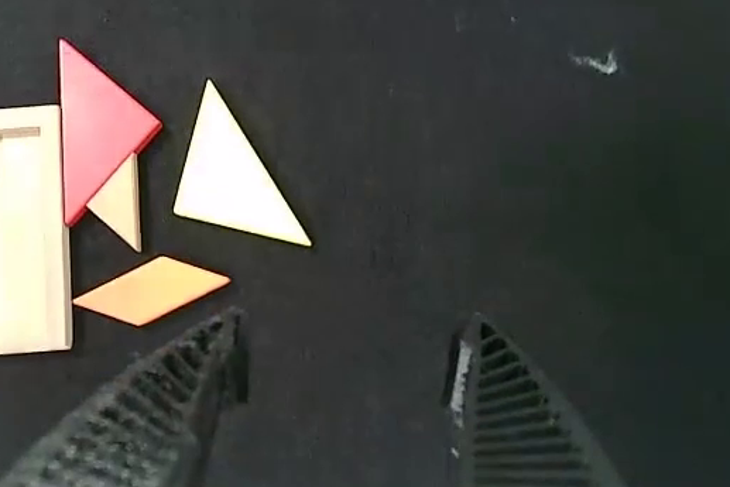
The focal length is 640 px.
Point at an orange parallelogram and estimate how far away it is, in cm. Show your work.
Location: (153, 290)
Edge pixels: (140, 267), (163, 315)
Apparent size = √((163 − 140)² + (315 − 267)²) = 53 px
Real size ≈ 2.6 cm
Distance = focal length × real size ÷ apparent size = 640 × 2.6 ÷ 53 = 31.4 cm
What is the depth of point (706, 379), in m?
0.29
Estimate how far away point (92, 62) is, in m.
0.31
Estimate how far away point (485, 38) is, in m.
0.30
